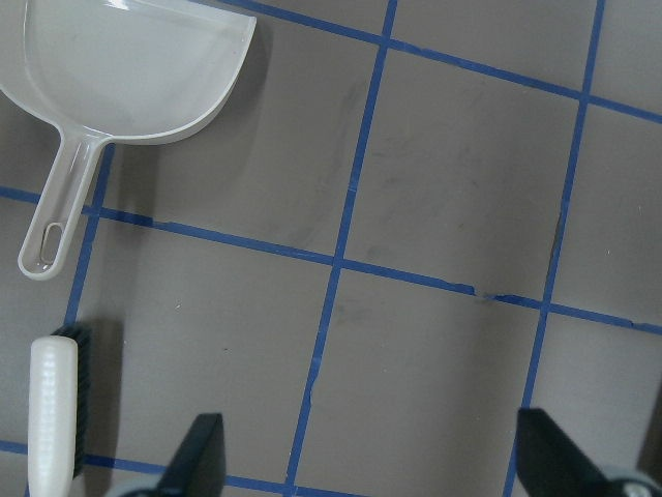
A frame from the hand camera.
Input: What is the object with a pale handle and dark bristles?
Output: A brush
Input: Give the depth of the dustpan @ (125, 72) relative to the camera. Measure in centimetres.
Output: 46.7 centimeters
Input: The brush @ (52, 415) is how far from the camera (centimetres)?
Output: 41.0 centimeters
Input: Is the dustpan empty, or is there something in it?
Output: It's empty
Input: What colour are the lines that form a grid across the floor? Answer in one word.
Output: Blue
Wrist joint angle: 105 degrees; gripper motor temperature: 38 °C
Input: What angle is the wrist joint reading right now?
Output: 105 degrees
